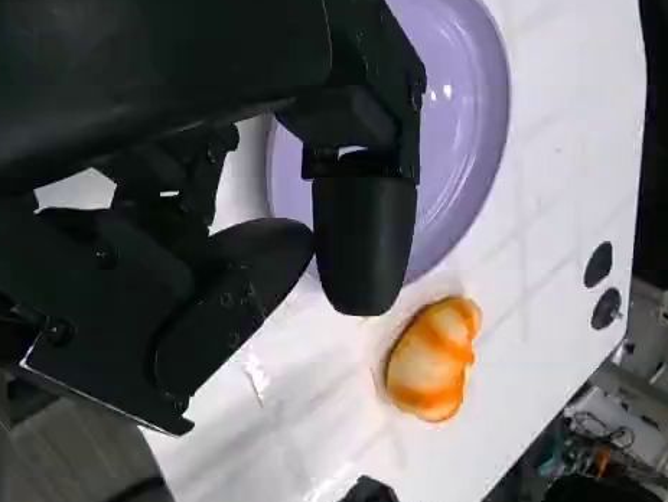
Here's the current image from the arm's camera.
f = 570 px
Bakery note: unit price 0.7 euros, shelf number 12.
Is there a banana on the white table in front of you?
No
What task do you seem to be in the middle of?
Possibly moving food to or from a plate
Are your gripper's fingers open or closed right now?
Closed, or nearly so
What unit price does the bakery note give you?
The unit price is 0.7 euros.
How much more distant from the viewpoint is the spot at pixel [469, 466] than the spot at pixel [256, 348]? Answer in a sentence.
From the viewpoint, the spot at pixel [469, 466] is farther than the spot at pixel [256, 348] by approximately 10.3 inches.
